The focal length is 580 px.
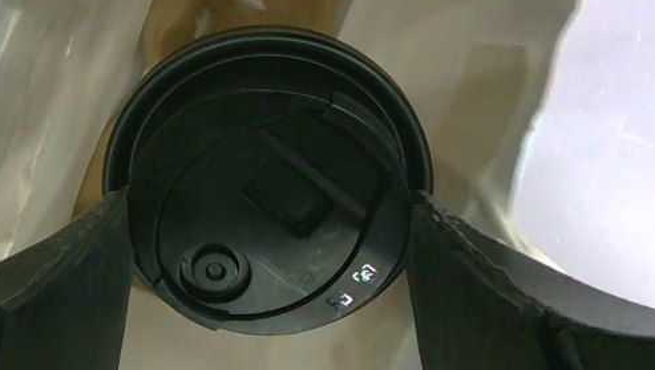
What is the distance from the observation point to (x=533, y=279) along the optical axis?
0.09 metres

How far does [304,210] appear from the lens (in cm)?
14.5

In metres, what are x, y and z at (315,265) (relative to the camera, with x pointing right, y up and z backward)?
(-0.003, -0.021, -0.151)

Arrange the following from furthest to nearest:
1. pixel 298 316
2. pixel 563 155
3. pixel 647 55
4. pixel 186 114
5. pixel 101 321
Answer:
pixel 563 155, pixel 647 55, pixel 298 316, pixel 186 114, pixel 101 321

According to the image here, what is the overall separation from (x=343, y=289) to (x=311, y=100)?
52mm

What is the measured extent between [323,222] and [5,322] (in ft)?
0.28

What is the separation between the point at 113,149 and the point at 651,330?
0.392ft

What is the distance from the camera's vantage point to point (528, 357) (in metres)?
0.08

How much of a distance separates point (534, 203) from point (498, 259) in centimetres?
61.3

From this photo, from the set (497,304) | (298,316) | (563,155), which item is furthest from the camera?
(563,155)

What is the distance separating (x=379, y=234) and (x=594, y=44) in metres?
0.56

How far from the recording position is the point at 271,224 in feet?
0.48

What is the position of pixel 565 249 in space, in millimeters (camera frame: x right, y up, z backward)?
(257, -69, -657)

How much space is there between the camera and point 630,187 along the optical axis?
0.60 m

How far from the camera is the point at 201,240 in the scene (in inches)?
5.69

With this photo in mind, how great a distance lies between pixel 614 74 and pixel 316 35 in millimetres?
556

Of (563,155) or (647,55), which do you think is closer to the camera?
(647,55)

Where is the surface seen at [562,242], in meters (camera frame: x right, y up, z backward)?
(0.256, -0.061, -0.659)

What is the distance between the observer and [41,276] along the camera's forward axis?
0.282ft

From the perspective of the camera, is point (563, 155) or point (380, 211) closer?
point (380, 211)

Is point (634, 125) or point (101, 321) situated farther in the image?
point (634, 125)

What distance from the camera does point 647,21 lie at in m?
0.58

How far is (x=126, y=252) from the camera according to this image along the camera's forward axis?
0.408 feet
